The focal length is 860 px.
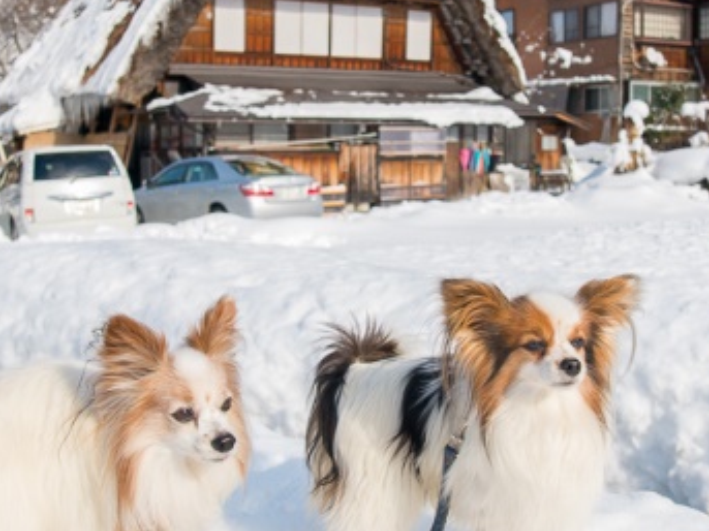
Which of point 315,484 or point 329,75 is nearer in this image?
point 315,484

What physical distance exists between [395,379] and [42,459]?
128 cm

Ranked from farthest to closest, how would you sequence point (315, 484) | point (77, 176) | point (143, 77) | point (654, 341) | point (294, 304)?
point (143, 77), point (77, 176), point (294, 304), point (654, 341), point (315, 484)

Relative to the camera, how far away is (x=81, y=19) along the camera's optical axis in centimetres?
2267

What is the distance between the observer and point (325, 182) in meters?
20.5

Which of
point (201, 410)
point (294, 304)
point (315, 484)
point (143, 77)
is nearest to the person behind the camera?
point (201, 410)

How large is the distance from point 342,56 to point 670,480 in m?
19.0

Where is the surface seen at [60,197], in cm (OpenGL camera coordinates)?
(-449, 107, -1342)

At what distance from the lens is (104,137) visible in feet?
69.1

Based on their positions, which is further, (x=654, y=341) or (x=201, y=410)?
(x=654, y=341)

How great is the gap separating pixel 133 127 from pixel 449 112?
7.74 m

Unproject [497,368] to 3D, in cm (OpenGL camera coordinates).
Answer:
(48, -34, -292)

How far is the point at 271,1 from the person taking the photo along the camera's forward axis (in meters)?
21.4

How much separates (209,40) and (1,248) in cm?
1318

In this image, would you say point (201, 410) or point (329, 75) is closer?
point (201, 410)

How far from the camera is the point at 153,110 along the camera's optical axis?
20.1 metres

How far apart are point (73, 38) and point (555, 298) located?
21326 millimetres

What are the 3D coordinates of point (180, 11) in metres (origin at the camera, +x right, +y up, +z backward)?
(-3.86, 5.68, -19.09)

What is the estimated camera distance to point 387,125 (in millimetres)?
21178

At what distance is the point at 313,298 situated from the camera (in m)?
6.31

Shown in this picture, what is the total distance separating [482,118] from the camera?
2187cm

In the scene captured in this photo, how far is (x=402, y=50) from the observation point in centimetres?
2283

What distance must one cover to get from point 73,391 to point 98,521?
1.45ft
